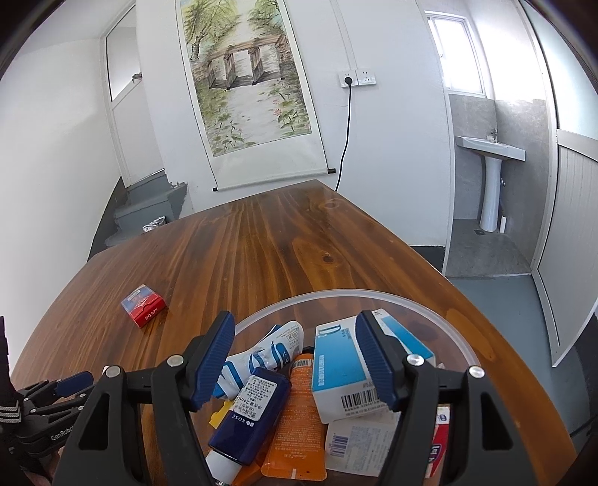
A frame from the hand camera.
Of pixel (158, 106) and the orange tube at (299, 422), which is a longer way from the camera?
Pixel (158, 106)
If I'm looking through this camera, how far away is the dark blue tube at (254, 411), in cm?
~11.1 centimeters
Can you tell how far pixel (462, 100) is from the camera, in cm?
~117.7 centimeters
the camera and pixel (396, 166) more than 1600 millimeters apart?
No
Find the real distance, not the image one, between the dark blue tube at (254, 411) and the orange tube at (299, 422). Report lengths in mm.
~29 millimeters
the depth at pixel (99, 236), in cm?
~149.9 centimeters
